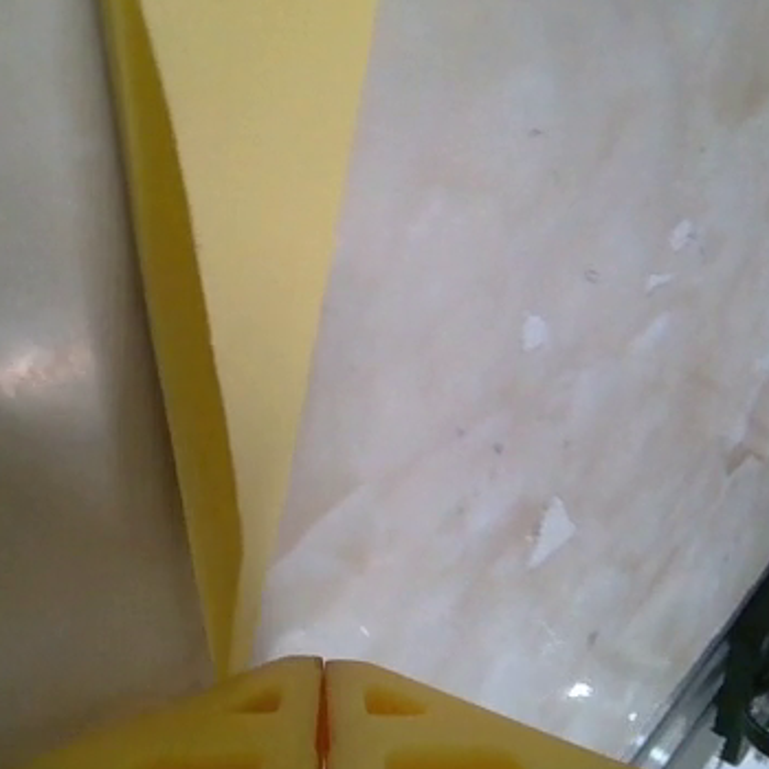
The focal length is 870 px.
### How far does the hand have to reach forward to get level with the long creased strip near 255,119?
0.5 cm

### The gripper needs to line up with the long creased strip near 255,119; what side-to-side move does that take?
0.6 cm to the left

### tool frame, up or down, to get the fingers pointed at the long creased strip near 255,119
up

